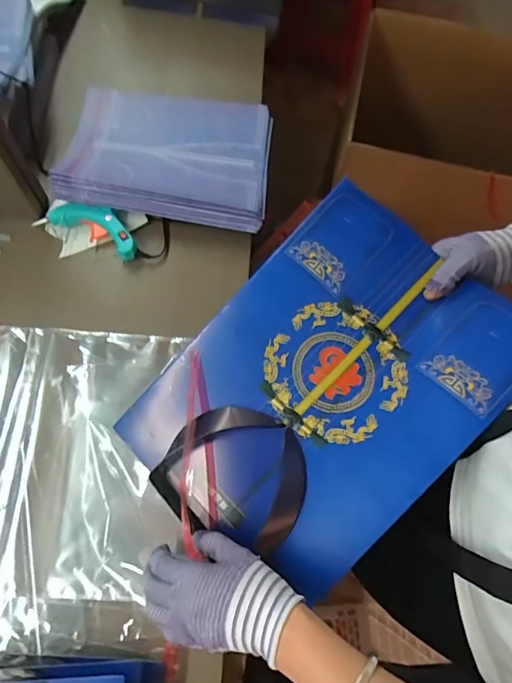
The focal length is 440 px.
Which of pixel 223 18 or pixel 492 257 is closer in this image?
pixel 492 257

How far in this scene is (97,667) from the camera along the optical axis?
1.362ft

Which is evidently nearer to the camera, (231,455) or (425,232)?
(231,455)

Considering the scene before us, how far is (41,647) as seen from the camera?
43.5cm

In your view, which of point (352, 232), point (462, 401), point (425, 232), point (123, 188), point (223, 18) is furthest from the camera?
point (425, 232)

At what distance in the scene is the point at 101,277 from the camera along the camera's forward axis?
623 mm

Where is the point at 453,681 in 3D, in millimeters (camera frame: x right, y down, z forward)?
(262, 450, 581)

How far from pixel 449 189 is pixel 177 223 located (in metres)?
0.591

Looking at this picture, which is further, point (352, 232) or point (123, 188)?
point (123, 188)

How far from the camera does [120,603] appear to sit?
1.525ft

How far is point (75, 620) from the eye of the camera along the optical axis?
458 mm

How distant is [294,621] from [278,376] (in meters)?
0.227

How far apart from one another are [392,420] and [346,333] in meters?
0.101

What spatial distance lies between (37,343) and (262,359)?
29.8 centimetres

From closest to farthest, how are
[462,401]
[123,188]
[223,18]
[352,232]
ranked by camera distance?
[462,401], [352,232], [123,188], [223,18]

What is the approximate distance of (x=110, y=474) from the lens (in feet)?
1.657

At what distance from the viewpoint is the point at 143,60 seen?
87.4 centimetres

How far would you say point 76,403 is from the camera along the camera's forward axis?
0.542 metres

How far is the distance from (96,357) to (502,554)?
1.572 feet

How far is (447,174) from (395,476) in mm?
671

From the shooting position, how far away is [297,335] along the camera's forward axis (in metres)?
0.481

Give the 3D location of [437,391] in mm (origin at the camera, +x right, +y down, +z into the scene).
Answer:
(179, 50, 433)

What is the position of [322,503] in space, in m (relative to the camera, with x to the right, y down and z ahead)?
(0.068, 0.167, 0.452)
